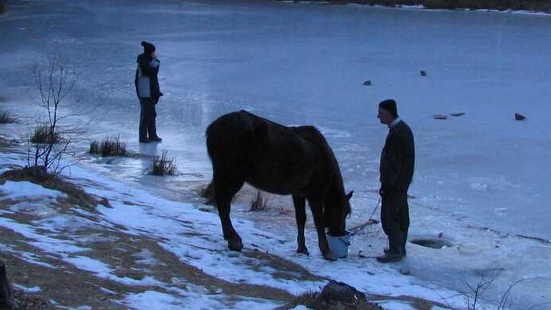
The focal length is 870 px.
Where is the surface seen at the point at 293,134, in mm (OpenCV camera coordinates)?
(164, -191, 8116)

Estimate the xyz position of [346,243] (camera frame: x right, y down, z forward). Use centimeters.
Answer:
(67, 83, 823)

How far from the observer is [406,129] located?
27.2 ft

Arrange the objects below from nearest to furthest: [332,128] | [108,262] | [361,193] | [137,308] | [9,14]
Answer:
1. [137,308]
2. [108,262]
3. [361,193]
4. [332,128]
5. [9,14]

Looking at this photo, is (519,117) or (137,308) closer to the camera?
(137,308)

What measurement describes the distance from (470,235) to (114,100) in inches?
428

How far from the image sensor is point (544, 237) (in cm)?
868

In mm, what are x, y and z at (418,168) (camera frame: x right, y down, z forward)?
(1862, 173, 11430)

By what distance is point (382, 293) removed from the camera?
720 cm

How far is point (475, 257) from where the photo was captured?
8.19 m

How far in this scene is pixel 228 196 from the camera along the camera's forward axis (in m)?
8.17

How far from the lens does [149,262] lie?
7.12m

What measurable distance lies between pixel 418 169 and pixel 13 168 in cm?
507

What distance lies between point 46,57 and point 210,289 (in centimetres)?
2107

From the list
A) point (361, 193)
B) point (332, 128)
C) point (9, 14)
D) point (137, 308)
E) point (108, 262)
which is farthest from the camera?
point (9, 14)

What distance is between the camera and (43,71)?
74.9ft

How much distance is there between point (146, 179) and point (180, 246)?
139 inches

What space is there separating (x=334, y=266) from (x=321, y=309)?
2.17 m

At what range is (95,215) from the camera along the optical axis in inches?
336

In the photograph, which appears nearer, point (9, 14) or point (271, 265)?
point (271, 265)

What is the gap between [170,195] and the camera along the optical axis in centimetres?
1065

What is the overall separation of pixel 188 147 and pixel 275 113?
85.7 inches

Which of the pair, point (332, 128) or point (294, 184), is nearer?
point (294, 184)
